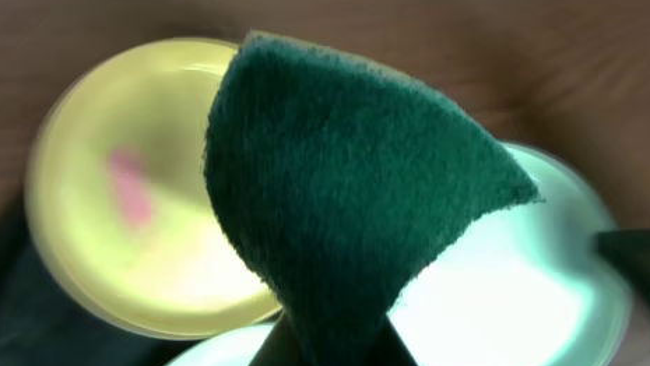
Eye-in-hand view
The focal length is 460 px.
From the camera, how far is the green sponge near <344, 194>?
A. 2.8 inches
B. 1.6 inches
A
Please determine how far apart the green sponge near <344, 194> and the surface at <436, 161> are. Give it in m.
0.015 metres.
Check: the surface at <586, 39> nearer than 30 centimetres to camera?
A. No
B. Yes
A
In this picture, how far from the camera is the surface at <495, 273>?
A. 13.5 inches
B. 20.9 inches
A
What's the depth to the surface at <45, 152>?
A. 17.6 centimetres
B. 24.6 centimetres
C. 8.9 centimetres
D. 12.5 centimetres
B
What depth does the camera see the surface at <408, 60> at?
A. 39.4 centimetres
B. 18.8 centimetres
A
